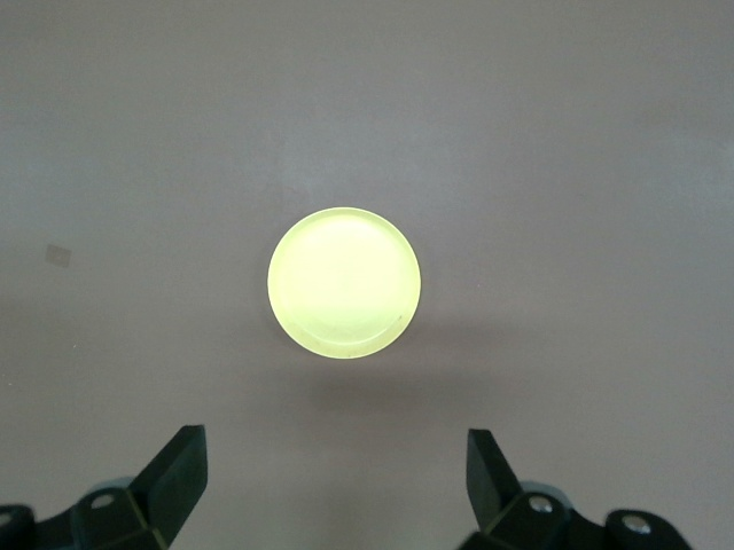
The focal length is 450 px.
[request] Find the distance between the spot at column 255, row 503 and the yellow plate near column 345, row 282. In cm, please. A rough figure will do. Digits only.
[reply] 32
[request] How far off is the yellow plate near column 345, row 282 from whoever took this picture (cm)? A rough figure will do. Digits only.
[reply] 56
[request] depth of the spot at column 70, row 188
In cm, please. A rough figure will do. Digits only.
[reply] 54
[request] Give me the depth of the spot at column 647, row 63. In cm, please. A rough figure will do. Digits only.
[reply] 53
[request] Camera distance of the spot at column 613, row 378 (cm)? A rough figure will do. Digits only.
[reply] 57
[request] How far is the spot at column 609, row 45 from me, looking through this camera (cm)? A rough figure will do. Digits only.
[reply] 53
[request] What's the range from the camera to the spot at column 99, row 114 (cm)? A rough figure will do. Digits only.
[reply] 54
